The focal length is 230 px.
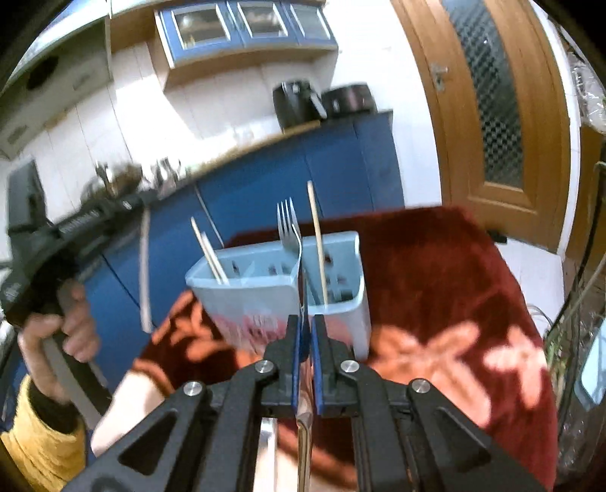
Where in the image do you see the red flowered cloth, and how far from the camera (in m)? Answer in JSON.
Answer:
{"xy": [436, 273], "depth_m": 0.275}

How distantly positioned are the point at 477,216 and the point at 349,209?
84.2 cm

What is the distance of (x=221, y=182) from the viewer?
2.388ft

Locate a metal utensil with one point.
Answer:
[301,280]

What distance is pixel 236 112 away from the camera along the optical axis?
111.2cm

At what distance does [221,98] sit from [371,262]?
4.258 feet

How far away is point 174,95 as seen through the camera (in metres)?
0.856

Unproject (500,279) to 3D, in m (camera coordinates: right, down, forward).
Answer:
(0.251, 0.022, 0.216)

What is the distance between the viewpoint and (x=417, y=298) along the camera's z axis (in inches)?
10.15

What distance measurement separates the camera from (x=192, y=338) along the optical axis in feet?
1.060

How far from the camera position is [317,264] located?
24.6cm

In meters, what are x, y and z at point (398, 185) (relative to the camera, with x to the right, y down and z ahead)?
(0.650, -0.528, 1.439)

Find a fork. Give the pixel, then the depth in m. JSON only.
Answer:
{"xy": [287, 223], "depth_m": 0.245}

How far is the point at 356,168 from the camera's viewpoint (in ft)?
3.717

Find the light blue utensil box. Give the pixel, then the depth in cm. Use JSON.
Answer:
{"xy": [265, 291], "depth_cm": 20.0}

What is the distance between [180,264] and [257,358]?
58.5 centimetres

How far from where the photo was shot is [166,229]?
0.651 metres

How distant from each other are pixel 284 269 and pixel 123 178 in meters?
0.772

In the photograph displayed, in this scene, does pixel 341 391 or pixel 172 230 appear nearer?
pixel 341 391

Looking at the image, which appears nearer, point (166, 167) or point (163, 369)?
point (163, 369)

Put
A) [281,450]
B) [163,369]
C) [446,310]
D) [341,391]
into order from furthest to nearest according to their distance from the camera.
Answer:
1. [163,369]
2. [446,310]
3. [281,450]
4. [341,391]
